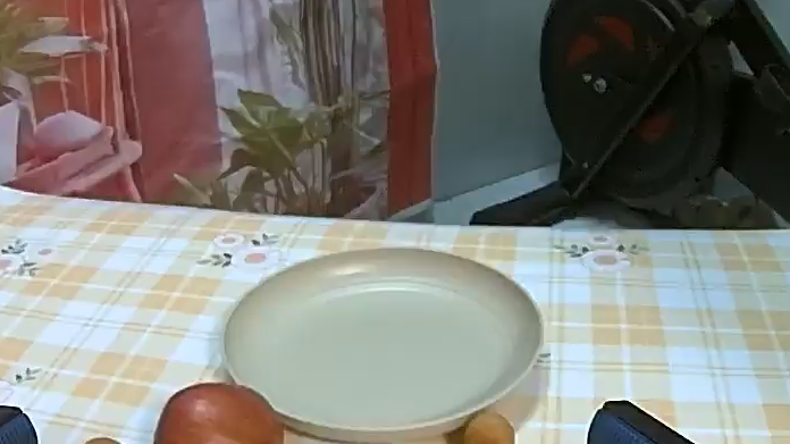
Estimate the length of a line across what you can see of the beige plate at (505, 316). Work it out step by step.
Physical size ≈ 19.7 cm
Edge pixels: (221, 351), (542, 339)
Size in pixels = √((542 - 221)² + (351 - 339)²) = 321 px
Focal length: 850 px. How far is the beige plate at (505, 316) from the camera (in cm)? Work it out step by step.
Depth = focal length × physical size / size in pixels = 850 × 19.7 / 321 = 52.2 cm
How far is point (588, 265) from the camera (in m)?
0.61
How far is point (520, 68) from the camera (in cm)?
177.3
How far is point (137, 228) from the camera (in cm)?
72.4
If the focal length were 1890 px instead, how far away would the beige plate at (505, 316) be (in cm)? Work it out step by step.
Depth = focal length × physical size / size in pixels = 1890 × 19.7 / 321 = 116.0 cm
